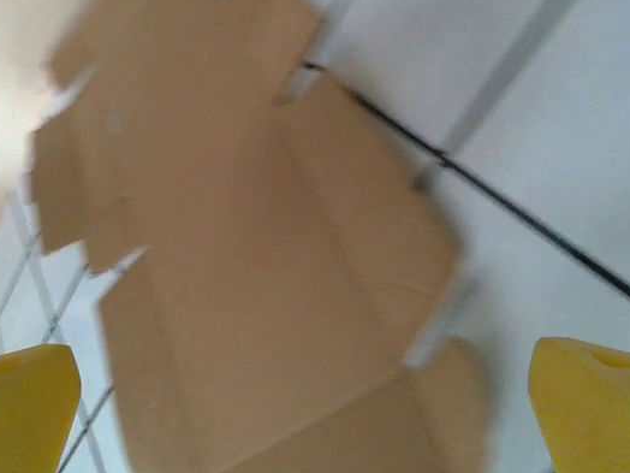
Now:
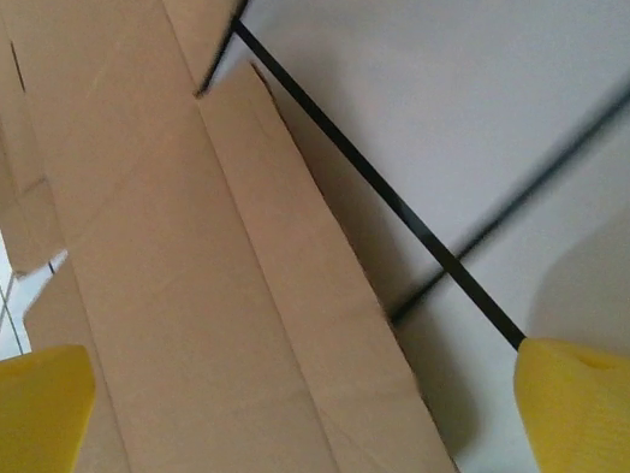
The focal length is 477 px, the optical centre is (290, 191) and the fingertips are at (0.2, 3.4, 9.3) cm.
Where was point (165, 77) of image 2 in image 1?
[253, 100]
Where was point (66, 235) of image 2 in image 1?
[144, 236]
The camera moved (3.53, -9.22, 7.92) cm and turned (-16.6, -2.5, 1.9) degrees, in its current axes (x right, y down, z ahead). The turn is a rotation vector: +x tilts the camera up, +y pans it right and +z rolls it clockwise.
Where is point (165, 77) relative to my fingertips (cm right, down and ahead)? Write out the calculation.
In image 1: (253, 100)
Lens distortion: small
Without the rotation = (253, 100) rotated by (16.6, 2.5, -1.9) degrees = (265, -55)
Disparity in y = -55 - 77 = -132 px
Pixels from centre = -55 - 191 = -246 px
Depth = (focal length · move down - pixels from centre · move ahead) / disparity = (477 · (-9.22) - (-246) · 7.92) / (-132) = (-4397.94 - (-1948.32)) / (-132) = -2449.62 / (-132) = 18.6 cm
Right of the camera = (x - centre x) · depth / focal length = (165 - 290) · 18.6 / 477 = -4.9 cm
Down from the camera = (y - centre y) · depth / focal length = (77 - 191) · 18.6 / 477 = -4.4 cm
From the fingertips = (right, down, depth) - fingertips = (-4.9, -4.4, 18.6) - (0.2, 3.4, 9.3) = (-5.1, -7.8, 9.3) cm
Between the fingers? no
